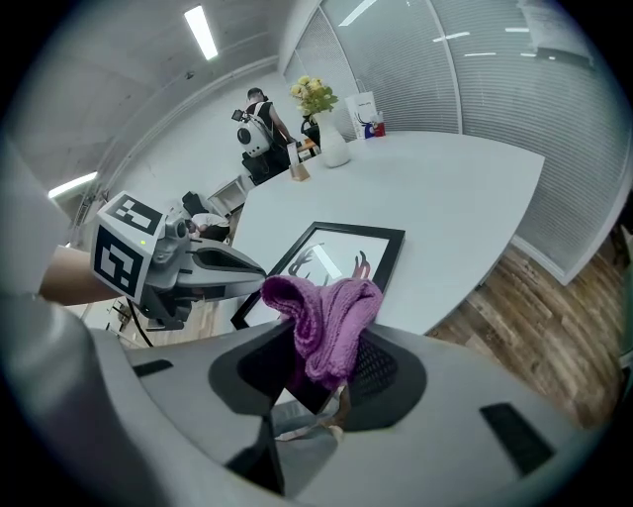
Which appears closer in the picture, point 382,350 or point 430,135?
point 382,350

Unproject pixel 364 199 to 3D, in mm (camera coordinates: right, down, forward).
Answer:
(92, -101, 281)

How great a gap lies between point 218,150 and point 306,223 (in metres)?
4.099

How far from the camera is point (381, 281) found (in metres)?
0.142

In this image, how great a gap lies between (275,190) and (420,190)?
0.539 meters

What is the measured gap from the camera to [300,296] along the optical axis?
3.74 inches

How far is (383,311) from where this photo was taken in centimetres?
13.0

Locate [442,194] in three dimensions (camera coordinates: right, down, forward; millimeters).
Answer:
(215, -97, 206)

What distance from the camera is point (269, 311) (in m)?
0.170

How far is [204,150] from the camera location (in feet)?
8.676

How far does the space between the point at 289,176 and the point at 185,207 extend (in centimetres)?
406.3

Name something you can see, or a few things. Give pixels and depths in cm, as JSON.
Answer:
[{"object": "cloth", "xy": [326, 318], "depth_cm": 8.8}]

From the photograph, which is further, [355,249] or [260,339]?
[355,249]

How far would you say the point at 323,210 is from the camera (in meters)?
0.309

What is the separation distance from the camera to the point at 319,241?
22.6 cm

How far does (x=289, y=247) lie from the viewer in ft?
0.862

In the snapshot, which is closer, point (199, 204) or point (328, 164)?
point (328, 164)

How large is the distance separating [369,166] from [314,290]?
443mm
